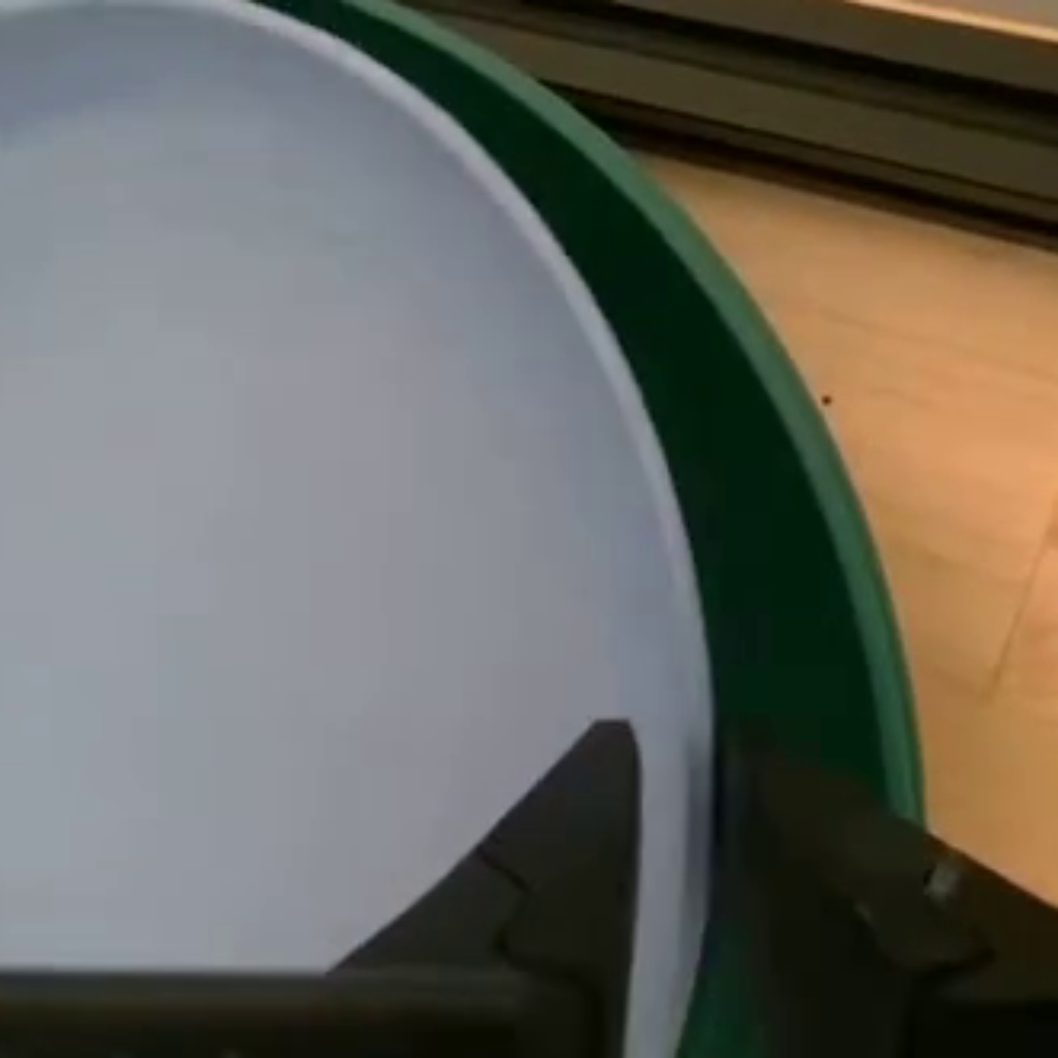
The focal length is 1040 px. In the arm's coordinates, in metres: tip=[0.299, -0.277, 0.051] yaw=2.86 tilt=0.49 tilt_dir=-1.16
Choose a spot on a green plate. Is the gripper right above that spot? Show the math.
Green plate: at (807, 608)
Going straight down, the gripper lands at: (700, 742)
Error right in the image ~ 0.011 m
Error up in the image ~ 0.016 m
Image right, in the arm's axes = (cos(yaw), sin(yaw)) = (cos(2.86), sin(2.86)) = (-0.961, 0.278)
Image up, in the arm's axes = (-sin(yaw), cos(yaw)) = (-0.278, -0.961)
Move = error right * image right + error up * image up = 0.011 * (-0.961, 0.278) + 0.016 * (-0.278, -0.961) = (-0.015, -0.012) m
New position = tip + move = (0.299, -0.277) + (-0.015, -0.012) = (0.284, -0.289) m
Distance to move = sqrt((-0.015)**2 + (-0.012)**2) = 0.019 m
Lined up (within 0.02 m)? 0.019 < 0.02, so yes
